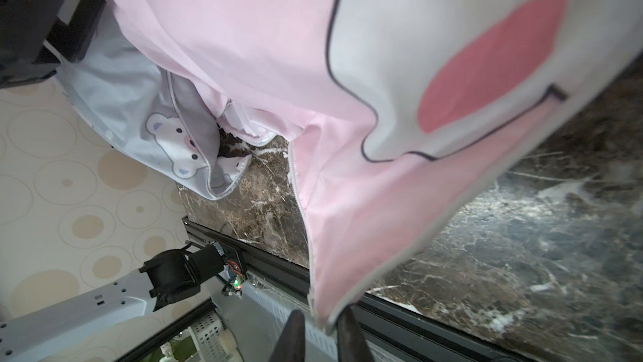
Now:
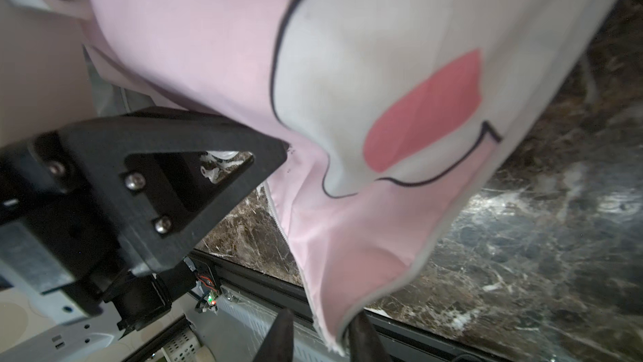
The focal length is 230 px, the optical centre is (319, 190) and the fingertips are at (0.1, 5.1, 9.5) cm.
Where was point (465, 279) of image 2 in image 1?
[510, 277]
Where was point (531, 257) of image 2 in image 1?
[594, 255]
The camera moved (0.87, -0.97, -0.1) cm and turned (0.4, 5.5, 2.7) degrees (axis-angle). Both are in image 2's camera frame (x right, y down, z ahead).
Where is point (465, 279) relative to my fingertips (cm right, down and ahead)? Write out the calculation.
Same point in image 1: (510, 277)
Lens distortion: small
Corrected for the turn = (510, 277) rotated by (-0.4, -5.5, -2.7) degrees = (479, 265)
Parallax in x = 479 - 465 = 14 px
Pixels from centre = 479 - 319 = 160 px
Depth = (focal length * move right - pixels from centre * move ahead) / parallax = (230 * 0.87 - 160 * (-0.1)) / 14 = (200.1 - (-16)) / 14 = 216.1 / 14 = 15.4 cm
Right of the camera ≈ 9.8 cm
Down from the camera ≈ 5.6 cm
From the fingertips = (right, down, depth) - fingertips = (9.8, 5.6, 15.4) - (0.1, 5.1, 9.5) = (9.7, 0.5, 5.9) cm
Between the fingers? no
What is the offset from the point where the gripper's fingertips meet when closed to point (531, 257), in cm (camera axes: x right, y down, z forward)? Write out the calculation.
Same point in image 1: (594, 255)
Lens distortion: small
Corrected for the turn = (594, 255) rotated by (-0.4, -5.5, -2.7) degrees = (549, 239)
Parallax in x = 549 - 531 = 18 px
Pixels from centre = 549 - 319 = 230 px
Depth = (focal length * move right - pixels from centre * move ahead) / parallax = (230 * 0.87 - 230 * (-0.1)) / 18 = (200.1 - (-23)) / 18 = 223.1 / 18 = 12.4 cm
Right of the camera ≈ 11.5 cm
Down from the camera ≈ 3.4 cm
From the fingertips = (right, down, depth) - fingertips = (11.5, 3.4, 12.4) - (0.1, 5.1, 9.5) = (11.4, -1.7, 2.9) cm
Between the fingers? no
